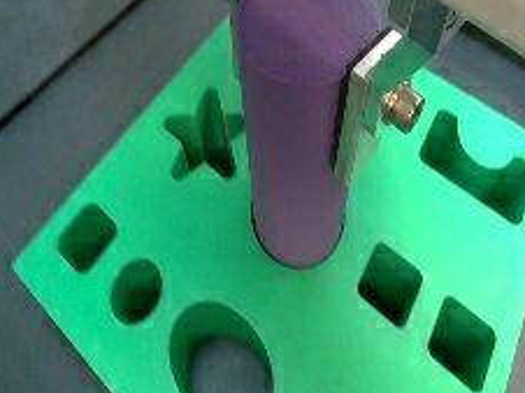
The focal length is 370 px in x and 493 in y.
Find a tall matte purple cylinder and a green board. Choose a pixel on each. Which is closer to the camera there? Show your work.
Tall matte purple cylinder: pixel (298, 29), depth ≈ 11.8 cm
Green board: pixel (403, 343), depth ≈ 17.1 cm
Comparison: 11.8 < 17.1
Answer: tall matte purple cylinder
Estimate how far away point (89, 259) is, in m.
0.217
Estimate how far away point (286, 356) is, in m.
0.169
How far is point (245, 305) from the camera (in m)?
0.179
